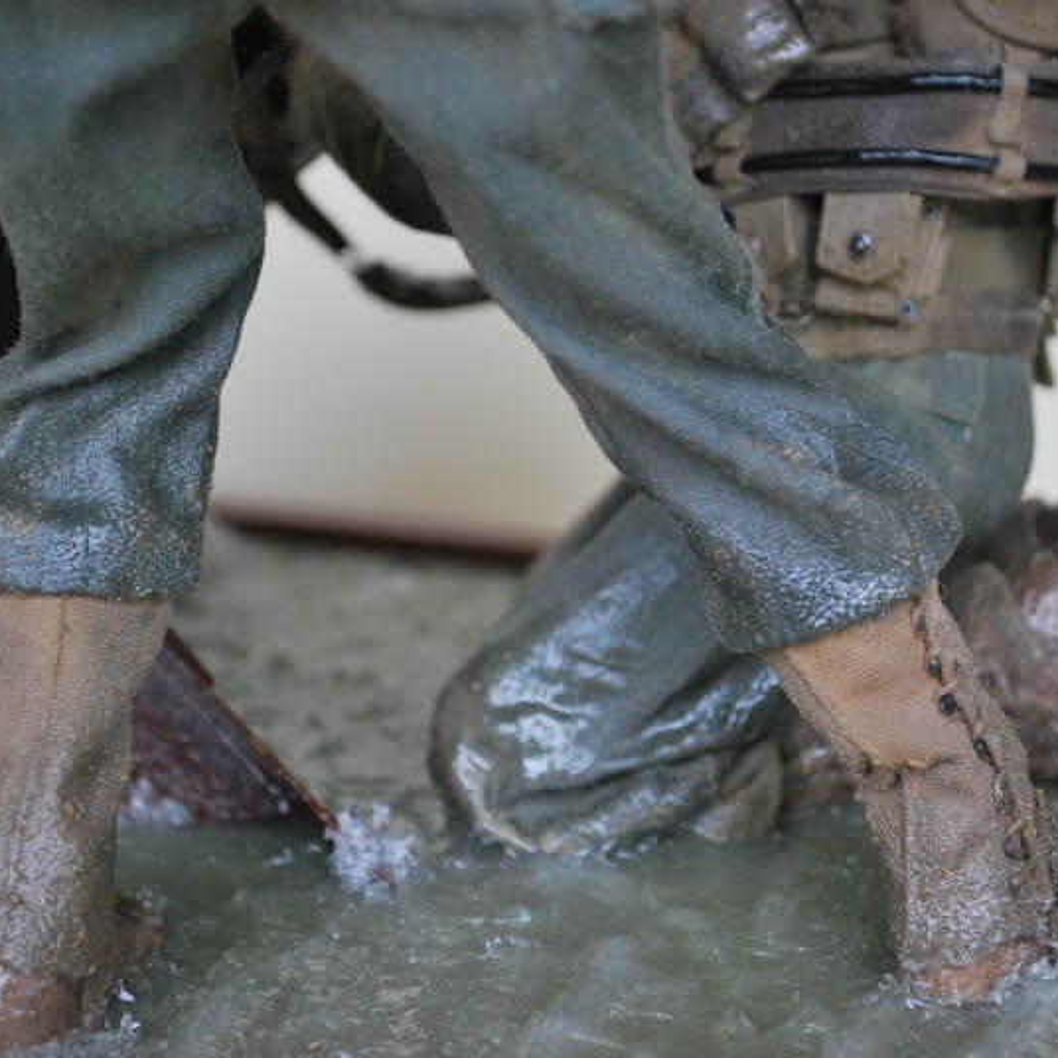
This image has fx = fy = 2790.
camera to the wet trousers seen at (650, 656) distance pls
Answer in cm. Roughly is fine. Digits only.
32
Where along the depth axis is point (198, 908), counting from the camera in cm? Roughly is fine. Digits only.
30
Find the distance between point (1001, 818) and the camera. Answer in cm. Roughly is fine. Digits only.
28
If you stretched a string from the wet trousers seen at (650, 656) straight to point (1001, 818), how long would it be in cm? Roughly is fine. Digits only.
6
